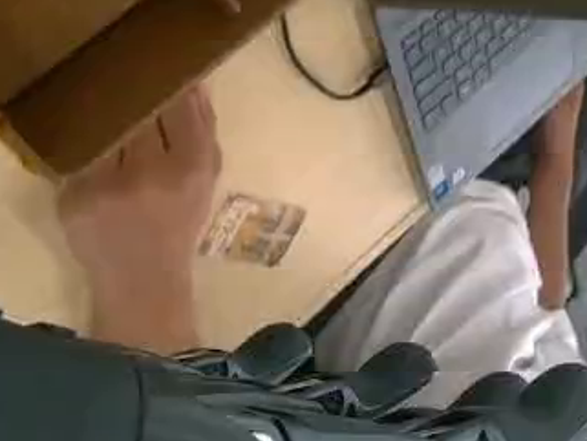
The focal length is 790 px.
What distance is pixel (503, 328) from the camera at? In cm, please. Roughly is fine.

Roughly 86 cm.

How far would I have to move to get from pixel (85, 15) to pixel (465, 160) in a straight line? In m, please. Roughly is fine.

Somewhere around 0.45 m.

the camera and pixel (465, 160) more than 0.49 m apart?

Yes

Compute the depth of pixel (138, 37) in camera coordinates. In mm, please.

Approximately 344 mm.

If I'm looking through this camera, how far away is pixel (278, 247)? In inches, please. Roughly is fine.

It's about 25 in away.

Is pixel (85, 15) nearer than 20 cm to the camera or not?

No

